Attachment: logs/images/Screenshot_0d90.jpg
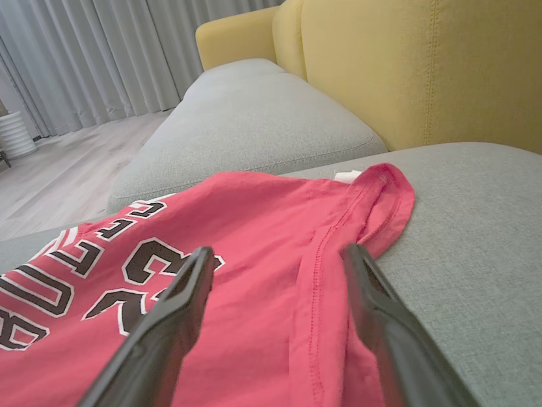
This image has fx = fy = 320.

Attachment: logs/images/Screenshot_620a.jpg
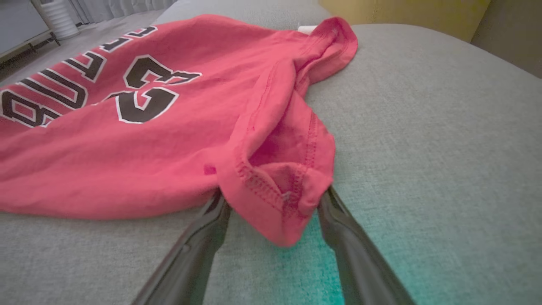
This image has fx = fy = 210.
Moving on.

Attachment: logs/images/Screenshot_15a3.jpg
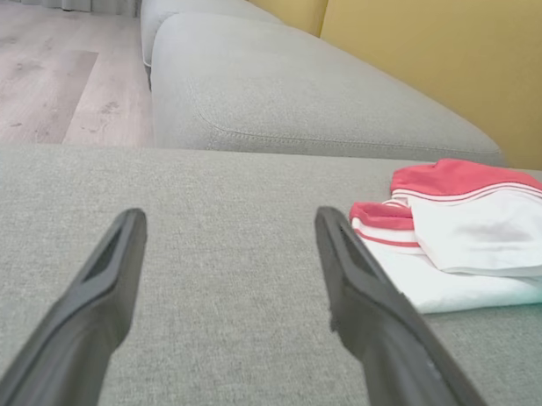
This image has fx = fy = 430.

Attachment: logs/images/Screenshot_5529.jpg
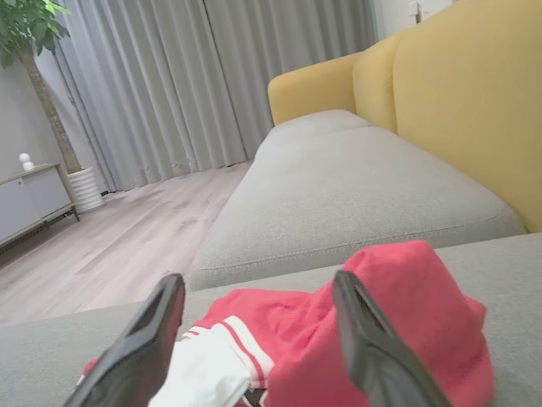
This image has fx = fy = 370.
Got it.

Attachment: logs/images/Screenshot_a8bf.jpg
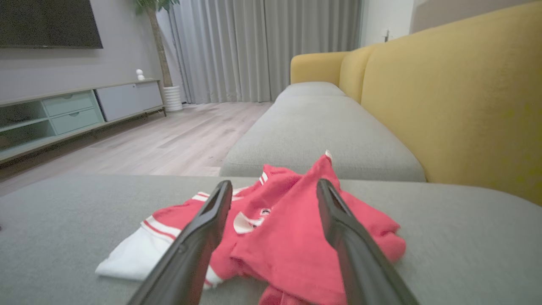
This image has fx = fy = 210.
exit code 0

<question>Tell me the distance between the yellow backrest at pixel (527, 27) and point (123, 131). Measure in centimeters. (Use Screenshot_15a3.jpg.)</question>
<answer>107</answer>
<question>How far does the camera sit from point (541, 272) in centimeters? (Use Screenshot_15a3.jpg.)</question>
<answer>27</answer>
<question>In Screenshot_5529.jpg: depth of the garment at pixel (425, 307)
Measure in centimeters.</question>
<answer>19</answer>
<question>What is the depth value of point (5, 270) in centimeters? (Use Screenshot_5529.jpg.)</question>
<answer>211</answer>
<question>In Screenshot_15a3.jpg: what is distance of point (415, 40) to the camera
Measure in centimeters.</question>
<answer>109</answer>
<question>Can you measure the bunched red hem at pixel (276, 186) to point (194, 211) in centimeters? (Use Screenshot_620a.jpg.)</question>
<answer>5</answer>
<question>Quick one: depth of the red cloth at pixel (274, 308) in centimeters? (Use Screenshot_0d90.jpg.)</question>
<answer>19</answer>
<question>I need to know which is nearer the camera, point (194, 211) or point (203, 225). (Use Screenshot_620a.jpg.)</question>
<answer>point (203, 225)</answer>
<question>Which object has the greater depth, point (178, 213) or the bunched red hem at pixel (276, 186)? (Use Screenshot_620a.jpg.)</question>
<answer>point (178, 213)</answer>
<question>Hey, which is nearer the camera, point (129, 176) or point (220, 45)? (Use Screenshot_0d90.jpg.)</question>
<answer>point (129, 176)</answer>
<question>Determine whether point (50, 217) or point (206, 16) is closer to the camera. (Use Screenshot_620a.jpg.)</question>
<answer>point (50, 217)</answer>
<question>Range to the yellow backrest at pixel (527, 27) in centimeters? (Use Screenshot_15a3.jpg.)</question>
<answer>79</answer>
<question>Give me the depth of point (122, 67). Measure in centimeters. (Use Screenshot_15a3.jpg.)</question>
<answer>194</answer>
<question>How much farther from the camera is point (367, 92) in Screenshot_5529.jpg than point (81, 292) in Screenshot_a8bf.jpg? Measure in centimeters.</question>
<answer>183</answer>
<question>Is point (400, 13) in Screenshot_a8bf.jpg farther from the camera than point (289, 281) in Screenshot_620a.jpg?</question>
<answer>Yes</answer>
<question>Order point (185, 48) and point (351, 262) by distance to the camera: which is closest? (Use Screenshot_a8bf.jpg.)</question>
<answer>point (351, 262)</answer>
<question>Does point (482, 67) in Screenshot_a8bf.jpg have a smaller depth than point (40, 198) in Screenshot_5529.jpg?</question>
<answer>Yes</answer>
